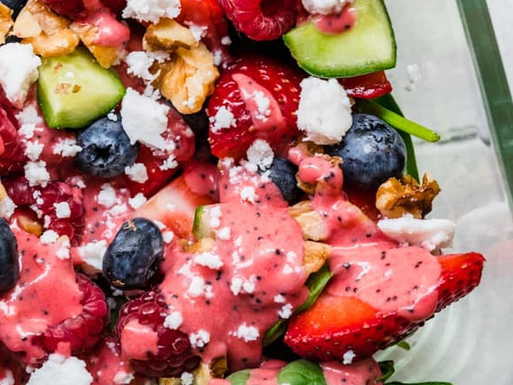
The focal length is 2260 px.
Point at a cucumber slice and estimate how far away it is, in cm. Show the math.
Location: (347, 44)
Opposite edges: (293, 58), (392, 26)
Span in pixels = √((392 - 293)² + (58 - 26)²) = 104 px
True span ≈ 2.0 cm
Depth = focal length × true span / span in pixels = 2260 × 2.0 / 104 = 43.5 cm
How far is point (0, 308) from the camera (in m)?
0.441
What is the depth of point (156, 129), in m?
0.447
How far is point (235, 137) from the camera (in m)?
0.445
